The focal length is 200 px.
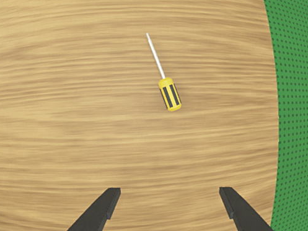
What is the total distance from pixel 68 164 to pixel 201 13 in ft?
0.928

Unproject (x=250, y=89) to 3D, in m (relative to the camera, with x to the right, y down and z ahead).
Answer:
(0.145, -0.040, 0.279)

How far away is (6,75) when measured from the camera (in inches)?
9.10

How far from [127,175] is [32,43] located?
225mm

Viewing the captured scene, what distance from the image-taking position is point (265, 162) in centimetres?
28.5

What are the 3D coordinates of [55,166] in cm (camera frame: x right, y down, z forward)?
(-13.1, 6.7, 24.3)

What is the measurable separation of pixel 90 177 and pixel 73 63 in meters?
0.150

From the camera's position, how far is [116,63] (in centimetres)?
25.2

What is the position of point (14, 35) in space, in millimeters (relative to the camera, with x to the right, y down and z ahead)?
(-203, -116, 231)

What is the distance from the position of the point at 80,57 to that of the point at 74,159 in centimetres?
13.3

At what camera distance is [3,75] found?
0.230 meters

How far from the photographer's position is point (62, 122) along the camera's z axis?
244 millimetres

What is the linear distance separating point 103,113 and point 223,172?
18.7 centimetres

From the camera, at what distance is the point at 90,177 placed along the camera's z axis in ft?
0.820

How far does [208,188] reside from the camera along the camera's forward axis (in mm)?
272

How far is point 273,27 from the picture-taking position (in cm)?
113.7

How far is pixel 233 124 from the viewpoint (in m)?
0.276
